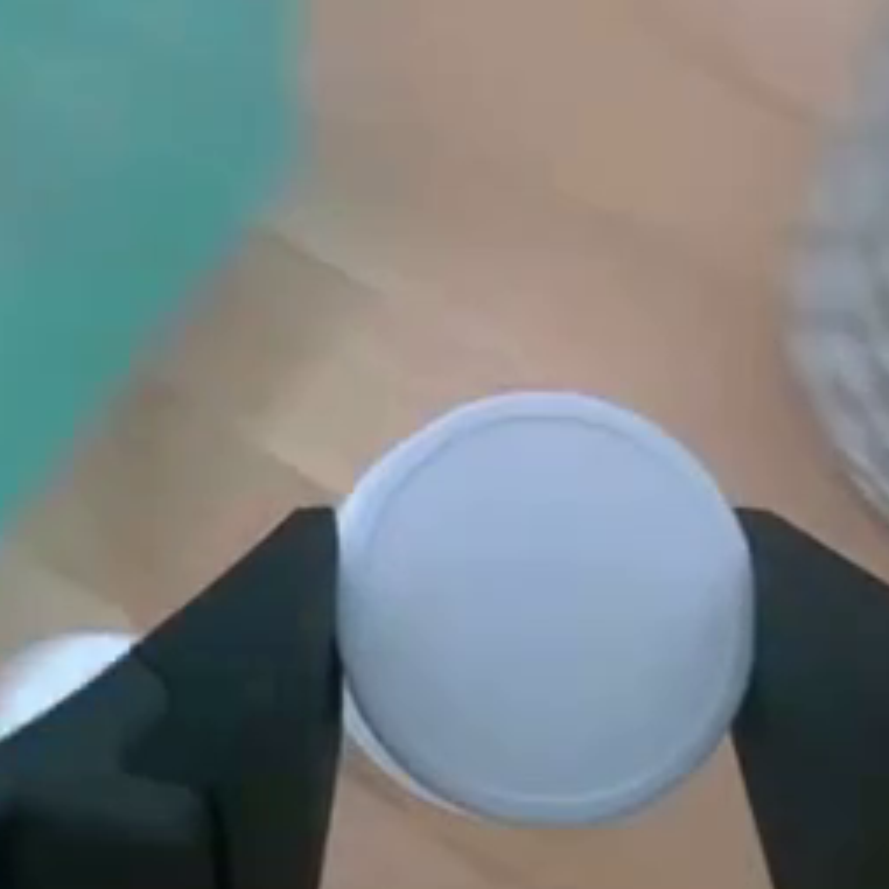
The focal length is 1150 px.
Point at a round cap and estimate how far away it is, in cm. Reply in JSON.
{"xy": [544, 558], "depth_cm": 9.1}
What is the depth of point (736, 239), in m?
0.268
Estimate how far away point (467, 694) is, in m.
0.089
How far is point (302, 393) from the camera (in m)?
0.264
